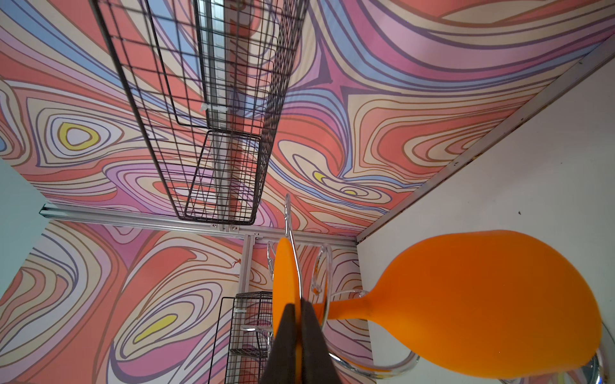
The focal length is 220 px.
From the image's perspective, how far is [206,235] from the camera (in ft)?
2.32

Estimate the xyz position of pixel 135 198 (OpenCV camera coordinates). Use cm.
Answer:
(-44.6, 1.7, 60.5)

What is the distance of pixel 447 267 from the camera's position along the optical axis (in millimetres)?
112

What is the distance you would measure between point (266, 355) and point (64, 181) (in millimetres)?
664

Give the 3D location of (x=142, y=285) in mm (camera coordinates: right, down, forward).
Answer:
(-424, 244, 598)

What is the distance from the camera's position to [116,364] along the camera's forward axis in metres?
0.51

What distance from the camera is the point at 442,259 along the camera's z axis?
114 mm

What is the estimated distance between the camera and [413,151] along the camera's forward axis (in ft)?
1.44

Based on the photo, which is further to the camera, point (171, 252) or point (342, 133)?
point (171, 252)

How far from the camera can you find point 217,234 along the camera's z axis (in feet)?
2.33

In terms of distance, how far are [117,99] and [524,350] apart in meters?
0.53

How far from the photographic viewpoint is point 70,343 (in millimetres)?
509

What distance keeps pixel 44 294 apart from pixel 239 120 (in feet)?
2.17

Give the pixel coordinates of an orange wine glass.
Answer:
(482,299)

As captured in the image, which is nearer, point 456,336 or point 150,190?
point 456,336

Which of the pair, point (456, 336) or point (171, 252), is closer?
point (456, 336)

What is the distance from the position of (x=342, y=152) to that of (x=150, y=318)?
2.065 ft

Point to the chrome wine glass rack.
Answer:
(321,266)

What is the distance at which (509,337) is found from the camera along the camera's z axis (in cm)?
10.4
